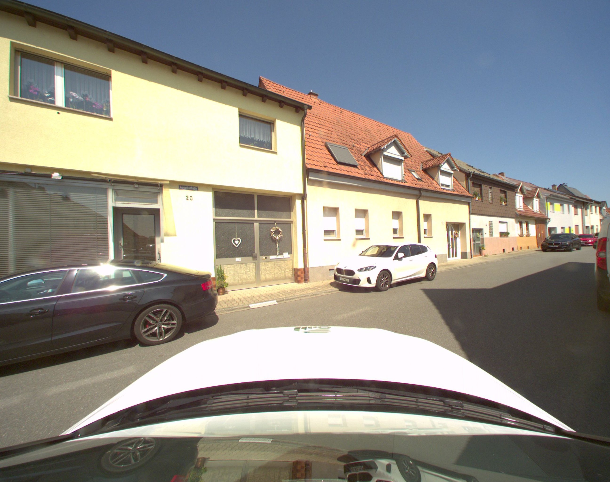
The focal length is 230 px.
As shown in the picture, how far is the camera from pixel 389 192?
11.3 m

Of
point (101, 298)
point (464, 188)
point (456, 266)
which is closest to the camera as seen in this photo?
point (101, 298)

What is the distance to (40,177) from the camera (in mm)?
5069

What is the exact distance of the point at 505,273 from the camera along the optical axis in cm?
916

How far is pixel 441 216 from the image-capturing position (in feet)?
45.6

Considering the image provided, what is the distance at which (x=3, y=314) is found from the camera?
9.42 ft

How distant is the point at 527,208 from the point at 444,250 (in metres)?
18.5

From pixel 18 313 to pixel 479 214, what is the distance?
21.6 m

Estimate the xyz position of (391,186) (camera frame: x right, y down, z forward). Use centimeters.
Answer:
(396, -255, 1106)

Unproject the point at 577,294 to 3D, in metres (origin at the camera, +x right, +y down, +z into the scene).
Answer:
(6.47, 1.31, 5.50)

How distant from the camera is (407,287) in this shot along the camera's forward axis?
7405 mm

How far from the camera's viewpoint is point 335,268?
781 cm

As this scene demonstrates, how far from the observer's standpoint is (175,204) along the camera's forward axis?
6.38m

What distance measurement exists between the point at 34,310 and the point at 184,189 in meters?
4.18

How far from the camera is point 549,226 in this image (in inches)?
1044

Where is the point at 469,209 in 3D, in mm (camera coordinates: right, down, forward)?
(11145, -2080, 15856)

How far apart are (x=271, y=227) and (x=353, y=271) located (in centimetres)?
327

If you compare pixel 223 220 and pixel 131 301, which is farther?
pixel 223 220

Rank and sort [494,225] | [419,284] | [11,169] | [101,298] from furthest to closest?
[494,225]
[419,284]
[11,169]
[101,298]

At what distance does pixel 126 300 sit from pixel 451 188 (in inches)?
669

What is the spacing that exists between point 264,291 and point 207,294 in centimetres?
346

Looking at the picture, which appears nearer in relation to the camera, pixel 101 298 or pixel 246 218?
pixel 101 298

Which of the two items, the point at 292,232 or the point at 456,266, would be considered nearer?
the point at 292,232
